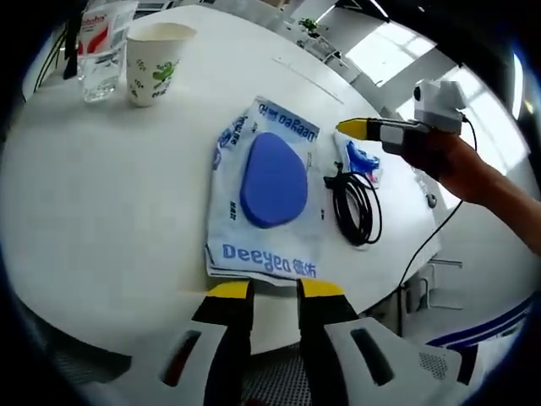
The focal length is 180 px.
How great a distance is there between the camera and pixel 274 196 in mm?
165

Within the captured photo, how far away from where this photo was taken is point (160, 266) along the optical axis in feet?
0.316

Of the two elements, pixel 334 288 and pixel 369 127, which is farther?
pixel 369 127

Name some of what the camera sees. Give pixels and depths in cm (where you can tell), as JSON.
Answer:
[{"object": "coiled black cable", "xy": [355, 210]}, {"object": "white table", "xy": [110, 186]}, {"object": "paper cup", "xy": [156, 59]}, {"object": "white packet", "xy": [265, 196], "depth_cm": 15.9}]

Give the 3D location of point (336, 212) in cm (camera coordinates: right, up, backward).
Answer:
(7.8, -1.4, -22.1)

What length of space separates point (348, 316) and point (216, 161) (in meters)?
0.144

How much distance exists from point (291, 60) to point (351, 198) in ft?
1.648

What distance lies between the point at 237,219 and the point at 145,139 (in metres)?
0.111

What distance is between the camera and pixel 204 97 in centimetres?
17.8

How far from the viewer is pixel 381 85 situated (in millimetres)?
2309

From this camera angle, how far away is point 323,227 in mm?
200

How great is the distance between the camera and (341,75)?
8.630 feet

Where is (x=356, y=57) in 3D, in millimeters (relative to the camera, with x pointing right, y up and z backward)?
(1796, 3218, -2720)

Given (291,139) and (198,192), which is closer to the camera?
(198,192)

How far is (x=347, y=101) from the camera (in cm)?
57.7

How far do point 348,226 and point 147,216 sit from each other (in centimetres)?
21.7

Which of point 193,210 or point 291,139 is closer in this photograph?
point 193,210

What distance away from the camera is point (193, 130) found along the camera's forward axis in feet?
0.501
